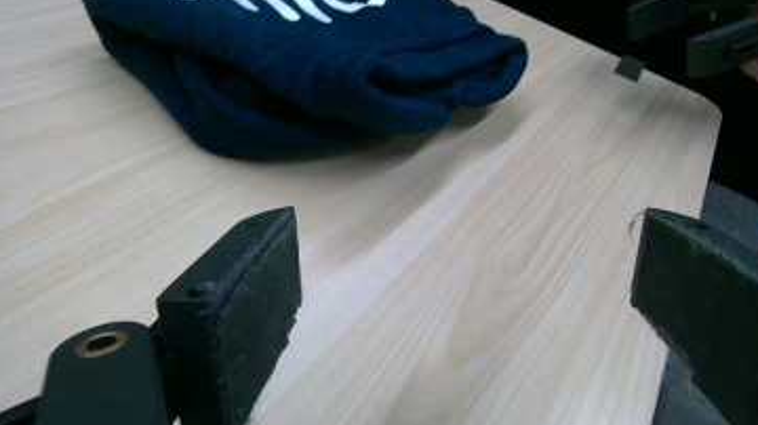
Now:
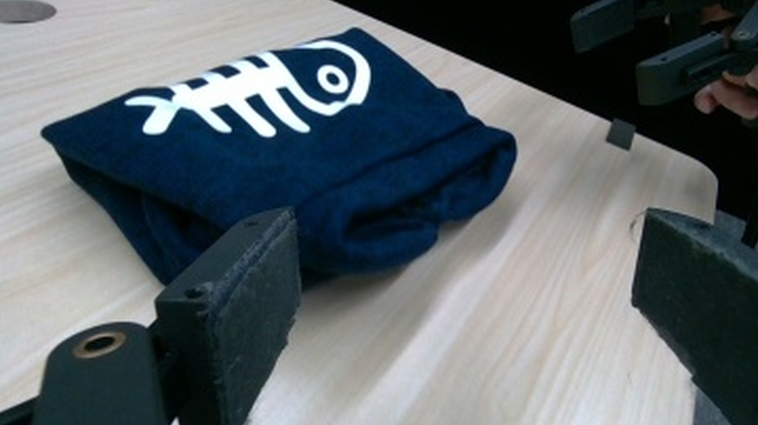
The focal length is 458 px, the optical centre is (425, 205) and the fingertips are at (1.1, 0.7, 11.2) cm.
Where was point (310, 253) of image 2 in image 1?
[333, 94]
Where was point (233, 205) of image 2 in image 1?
[263, 54]
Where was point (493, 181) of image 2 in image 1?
[504, 80]
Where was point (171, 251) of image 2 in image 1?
[203, 100]
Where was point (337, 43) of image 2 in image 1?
out of view
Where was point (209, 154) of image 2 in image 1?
[240, 16]
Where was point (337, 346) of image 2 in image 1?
[354, 202]
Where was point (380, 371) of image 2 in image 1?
[393, 225]
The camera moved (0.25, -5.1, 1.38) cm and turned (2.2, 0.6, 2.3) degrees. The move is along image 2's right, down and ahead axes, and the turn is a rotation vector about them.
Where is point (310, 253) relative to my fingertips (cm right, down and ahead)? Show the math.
In image 1: (333, 94)
Lens distortion: small
Corrected for the turn = (333, 94) rotated by (-2.2, -0.6, -2.3) degrees = (325, 116)
Disparity in y = 116 - 253 = -137 px
Pixels from centre = 116 - 205 = -89 px
Depth = (focal length · move down - pixels from centre · move ahead) / disparity = (458 · (-5.1) - (-89) · 1.38) / (-137) = (-2335.8 - (-122.82)) / (-137) = -2212.98 / (-137) = 16.2 cm
Right of the camera = (x - centre x) · depth / focal length = (310 - 425) · 16.2 / 458 = -4.1 cm
Down from the camera = (y - centre y) · depth / focal length = (253 - 205) · 16.2 / 458 = 1.7 cm
From the fingertips = (right, down, depth) - fingertips = (-4.1, 1.7, 16.2) - (1.1, 0.7, 11.2) = (-5.2, 1.0, 5.0) cm
Would the fingertips close on that exact spot? no
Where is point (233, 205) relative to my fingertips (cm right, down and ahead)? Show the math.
In image 1: (263, 54)
Lens distortion: small
Corrected for the turn = (263, 54) rotated by (-2.2, -0.6, -2.3) degrees = (254, 79)
Disparity in y = 79 - 205 = -126 px
Pixels from centre = 79 - 205 = -126 px
Depth = (focal length · move down - pixels from centre · move ahead) / disparity = (458 · (-5.1) - (-126) · 1.38) / (-126) = (-2335.8 - (-173.88)) / (-126) = -2161.92 / (-126) = 17.2 cm
Right of the camera = (x - centre x) · depth / focal length = (233 - 425) · 17.2 / 458 = -7.2 cm
Down from the camera = (y - centre y) · depth / focal length = (205 - 205) · 17.2 / 458 = 0.0 cm
From the fingertips = (right, down, depth) - fingertips = (-7.2, 0.0, 17.2) - (1.1, 0.7, 11.2) = (-8.3, -0.7, 6.0) cm
Would the fingertips close on that exact spot? no
